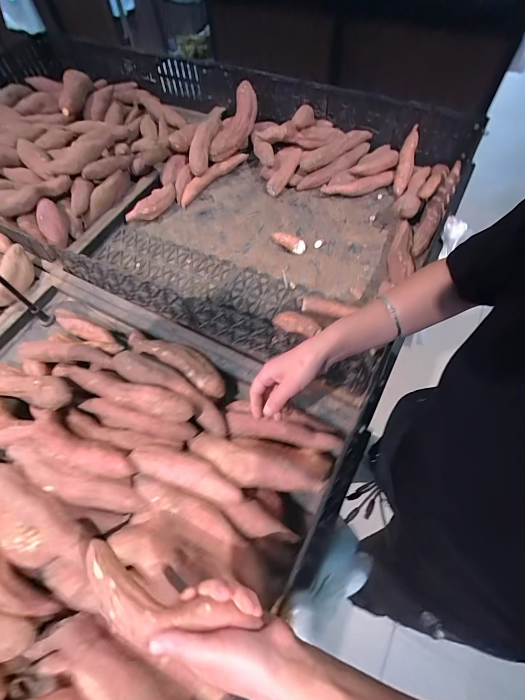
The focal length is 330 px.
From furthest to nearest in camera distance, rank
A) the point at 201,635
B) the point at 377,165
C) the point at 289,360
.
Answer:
the point at 377,165
the point at 289,360
the point at 201,635

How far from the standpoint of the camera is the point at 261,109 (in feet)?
3.17

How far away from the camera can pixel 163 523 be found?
1.509 ft

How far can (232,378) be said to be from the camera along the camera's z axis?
2.137 feet

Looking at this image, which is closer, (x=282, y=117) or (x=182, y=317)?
(x=182, y=317)

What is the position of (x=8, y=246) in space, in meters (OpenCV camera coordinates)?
(-0.611, -0.249, 0.799)

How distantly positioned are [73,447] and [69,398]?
0.09m

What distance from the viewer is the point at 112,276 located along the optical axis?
27.71 inches

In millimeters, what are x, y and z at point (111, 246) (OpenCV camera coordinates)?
(-390, -268, 860)

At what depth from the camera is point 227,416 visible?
0.57 metres

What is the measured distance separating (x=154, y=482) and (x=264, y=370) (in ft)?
0.79

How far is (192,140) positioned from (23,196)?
45.3 cm

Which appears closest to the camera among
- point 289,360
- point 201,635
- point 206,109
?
point 201,635

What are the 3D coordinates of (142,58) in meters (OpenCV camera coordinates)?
(-0.398, -0.964, 1.099)

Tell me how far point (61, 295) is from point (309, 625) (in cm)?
79.9

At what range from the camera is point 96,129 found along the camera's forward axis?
3.210 feet

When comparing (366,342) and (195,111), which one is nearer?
(366,342)

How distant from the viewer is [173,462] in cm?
49.7

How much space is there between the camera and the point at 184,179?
903mm

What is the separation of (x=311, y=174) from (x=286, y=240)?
223mm

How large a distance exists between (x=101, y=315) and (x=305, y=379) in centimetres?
54.5

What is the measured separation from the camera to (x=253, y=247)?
833 millimetres

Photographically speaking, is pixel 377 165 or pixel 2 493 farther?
pixel 377 165
